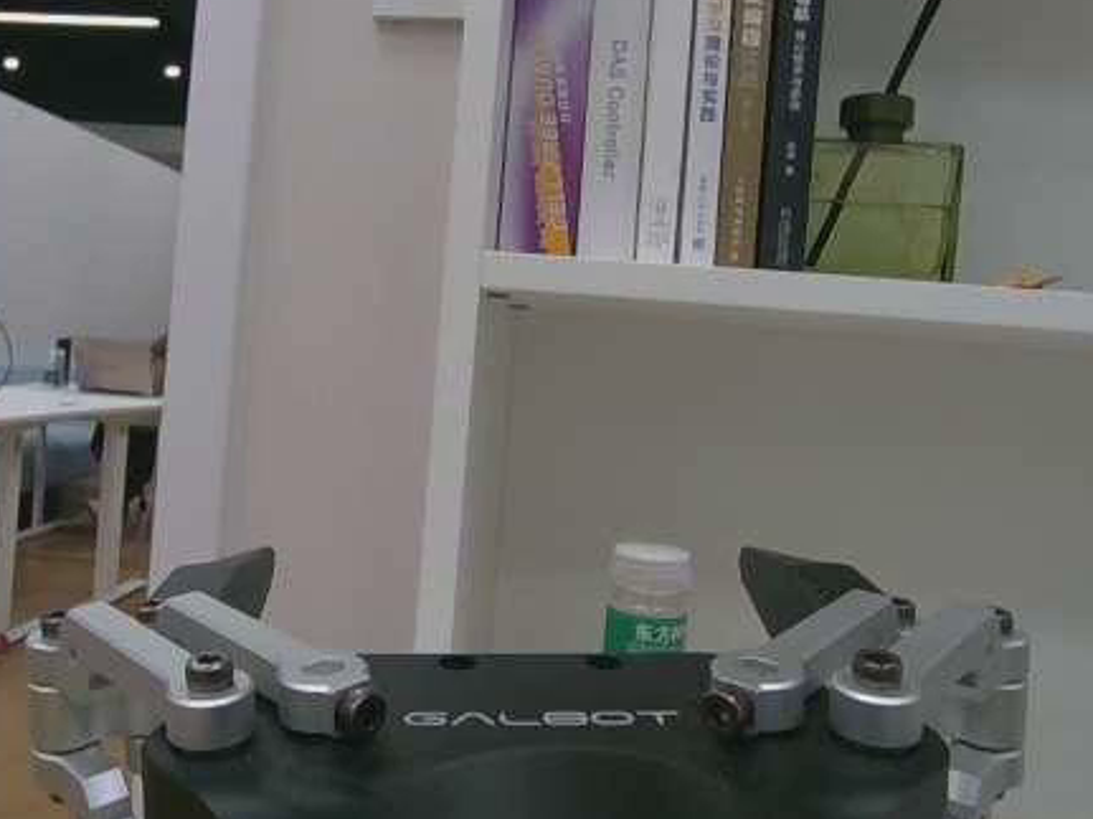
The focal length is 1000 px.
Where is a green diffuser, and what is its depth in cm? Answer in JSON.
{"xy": [886, 191], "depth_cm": 56.6}
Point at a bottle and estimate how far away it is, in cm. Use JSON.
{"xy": [653, 579], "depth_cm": 48.7}
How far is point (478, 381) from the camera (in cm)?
50.9
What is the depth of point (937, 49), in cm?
68.3
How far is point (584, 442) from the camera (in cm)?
71.0
